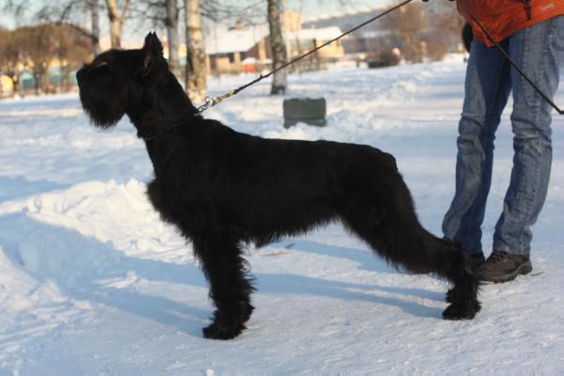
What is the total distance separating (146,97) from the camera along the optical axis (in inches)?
131

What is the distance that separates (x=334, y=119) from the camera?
41.0 ft

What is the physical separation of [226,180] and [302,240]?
6.20 ft

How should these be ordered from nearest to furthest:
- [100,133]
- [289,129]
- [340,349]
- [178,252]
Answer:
[340,349] < [178,252] < [289,129] < [100,133]

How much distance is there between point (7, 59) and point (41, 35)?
33.5 meters

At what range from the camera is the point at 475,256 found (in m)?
3.89

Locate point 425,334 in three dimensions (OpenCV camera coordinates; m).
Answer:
(0.70, 0.71, 2.97)

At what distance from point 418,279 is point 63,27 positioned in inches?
1148

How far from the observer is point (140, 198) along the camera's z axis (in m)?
6.00

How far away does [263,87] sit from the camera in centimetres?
2903

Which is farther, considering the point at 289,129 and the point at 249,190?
the point at 289,129

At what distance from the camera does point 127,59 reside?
330cm

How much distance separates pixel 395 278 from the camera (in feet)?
12.7

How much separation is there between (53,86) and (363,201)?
204 ft

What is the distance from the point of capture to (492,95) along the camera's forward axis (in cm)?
375

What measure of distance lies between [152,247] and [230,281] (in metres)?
1.91

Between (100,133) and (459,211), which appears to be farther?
(100,133)

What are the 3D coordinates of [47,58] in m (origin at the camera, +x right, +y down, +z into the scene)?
(-20.58, -11.34, 53.38)

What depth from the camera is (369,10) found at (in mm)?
25984

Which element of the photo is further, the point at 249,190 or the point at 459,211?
the point at 459,211

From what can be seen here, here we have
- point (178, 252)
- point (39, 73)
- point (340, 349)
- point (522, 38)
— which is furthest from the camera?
point (39, 73)

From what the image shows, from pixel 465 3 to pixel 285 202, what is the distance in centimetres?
172

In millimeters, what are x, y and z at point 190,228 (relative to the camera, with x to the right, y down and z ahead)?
(-488, 218, 3238)
